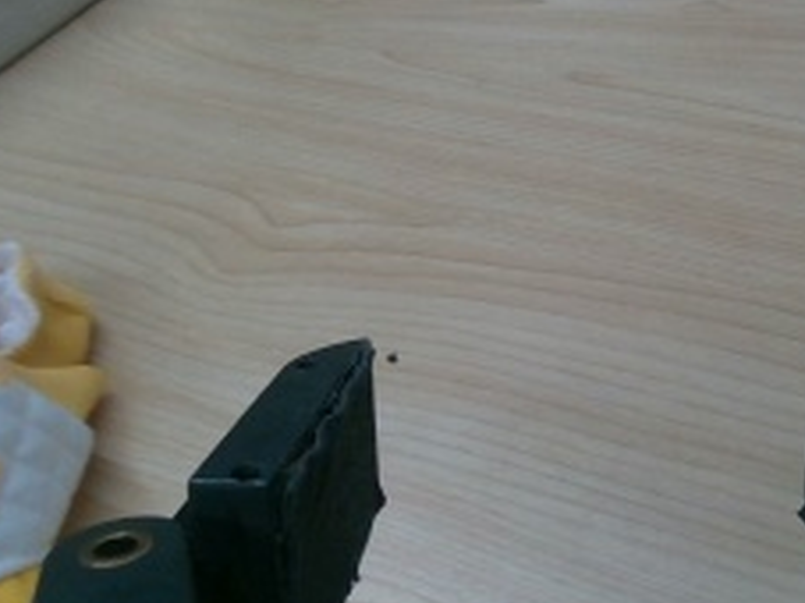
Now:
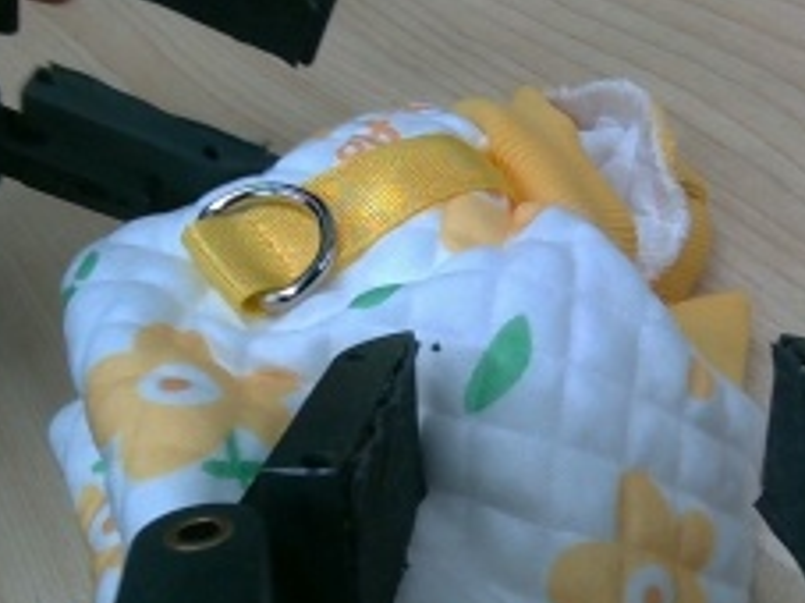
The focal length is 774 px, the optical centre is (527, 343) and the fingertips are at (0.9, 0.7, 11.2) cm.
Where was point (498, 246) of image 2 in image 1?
out of view
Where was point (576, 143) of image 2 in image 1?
out of view
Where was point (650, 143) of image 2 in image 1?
[15, 274]
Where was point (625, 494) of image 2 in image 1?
out of view
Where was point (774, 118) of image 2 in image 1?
[154, 251]
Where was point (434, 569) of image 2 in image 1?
out of view
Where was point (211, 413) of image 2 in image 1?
out of view
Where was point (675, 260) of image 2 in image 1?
[31, 340]
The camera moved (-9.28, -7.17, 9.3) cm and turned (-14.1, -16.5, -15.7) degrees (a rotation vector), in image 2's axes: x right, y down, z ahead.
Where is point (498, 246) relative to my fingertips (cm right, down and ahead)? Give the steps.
Match in image 1: out of view, so can't triangulate
Estimated depth ~ 9.9 cm
Right of the camera = (x - centre x) * depth / focal length = (498 - 527) * 9.9 / 774 = -0.4 cm
Down from the camera = (y - centre y) * depth / focal length = (246 - 343) * 9.9 / 774 = -1.2 cm
From the fingertips = (right, down, depth) - fingertips = (-0.4, -1.2, 9.9) - (0.9, 0.7, 11.2) = (-1.3, -1.9, -1.3) cm
Between the fingers? no
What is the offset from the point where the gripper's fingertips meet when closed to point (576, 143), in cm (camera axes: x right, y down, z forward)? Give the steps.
Match in image 1: out of view, so can't triangulate
Estimated depth ~ 15.3 cm
Right of the camera = (x - centre x) * depth / focal length = (576 - 527) * 15.3 / 774 = 1.0 cm
Down from the camera = (y - centre y) * depth / focal length = (143 - 343) * 15.3 / 774 = -4.0 cm
From the fingertips = (right, down, depth) - fingertips = (1.0, -4.0, 15.3) - (0.9, 0.7, 11.2) = (0.1, -4.7, 4.1) cm
Between the fingers? no
